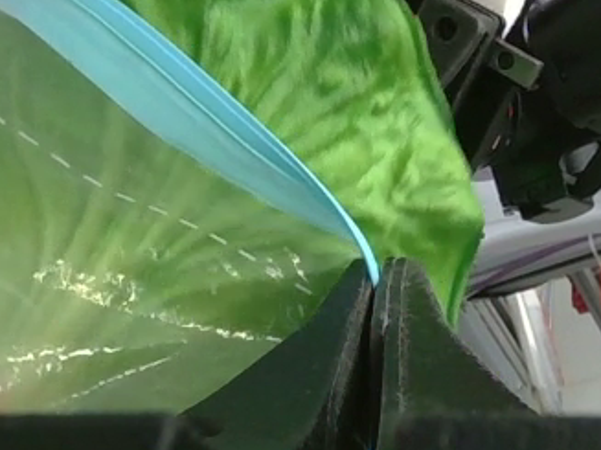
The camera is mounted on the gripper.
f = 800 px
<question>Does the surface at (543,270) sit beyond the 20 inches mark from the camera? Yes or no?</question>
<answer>Yes.</answer>
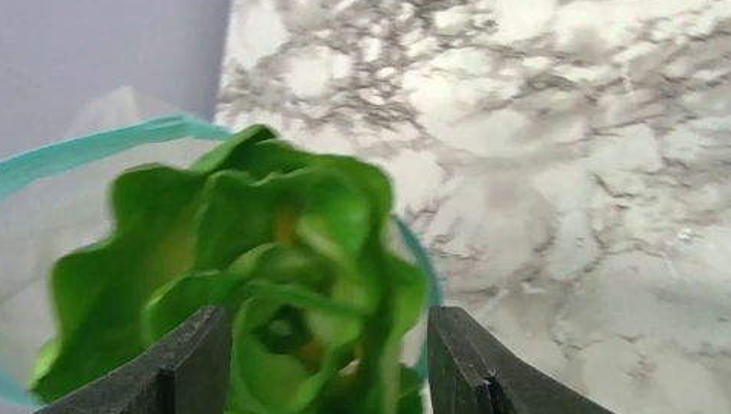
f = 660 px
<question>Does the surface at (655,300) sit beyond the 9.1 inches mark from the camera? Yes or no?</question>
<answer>Yes.</answer>
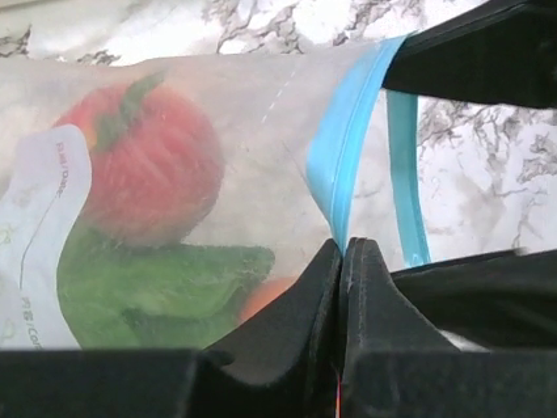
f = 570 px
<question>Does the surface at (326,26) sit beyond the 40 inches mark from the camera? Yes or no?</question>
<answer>No.</answer>
